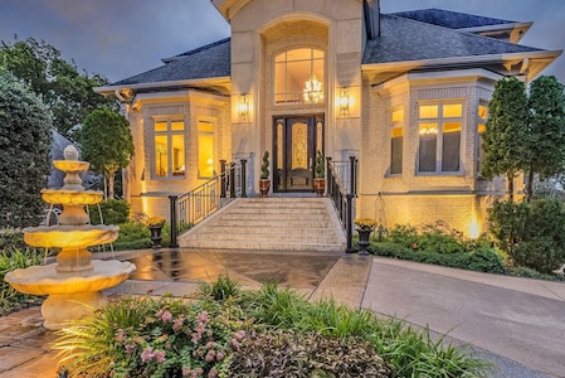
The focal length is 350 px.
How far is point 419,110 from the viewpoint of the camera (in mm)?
11024

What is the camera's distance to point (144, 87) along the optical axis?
1348 cm

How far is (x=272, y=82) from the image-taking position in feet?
43.2

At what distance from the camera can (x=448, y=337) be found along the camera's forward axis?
3.20m

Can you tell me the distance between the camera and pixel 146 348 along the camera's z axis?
2.28m

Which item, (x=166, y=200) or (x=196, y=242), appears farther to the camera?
(x=166, y=200)

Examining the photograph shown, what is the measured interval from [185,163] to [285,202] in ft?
14.9

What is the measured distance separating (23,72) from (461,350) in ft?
97.5

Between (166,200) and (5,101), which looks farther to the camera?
(166,200)

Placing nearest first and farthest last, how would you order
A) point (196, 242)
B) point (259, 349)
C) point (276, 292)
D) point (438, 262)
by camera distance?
point (259, 349)
point (276, 292)
point (438, 262)
point (196, 242)

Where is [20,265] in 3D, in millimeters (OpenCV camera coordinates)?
(-3716, 1095, 5088)

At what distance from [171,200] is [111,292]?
463cm

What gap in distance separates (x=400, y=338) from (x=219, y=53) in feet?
46.6

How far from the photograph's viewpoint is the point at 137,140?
46.5 ft

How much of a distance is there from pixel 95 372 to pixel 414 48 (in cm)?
1231

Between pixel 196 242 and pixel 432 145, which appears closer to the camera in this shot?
pixel 196 242

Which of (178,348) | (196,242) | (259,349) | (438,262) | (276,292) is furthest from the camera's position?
(196,242)

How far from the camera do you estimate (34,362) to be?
9.61 feet

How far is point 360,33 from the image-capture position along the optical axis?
11.7 meters

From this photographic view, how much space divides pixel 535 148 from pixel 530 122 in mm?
607

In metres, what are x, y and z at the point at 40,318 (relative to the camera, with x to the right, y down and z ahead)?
(-2.79, 1.50, 4.07)

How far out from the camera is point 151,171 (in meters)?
13.5

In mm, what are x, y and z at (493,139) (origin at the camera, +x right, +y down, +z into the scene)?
(5347, -1238, 8920)
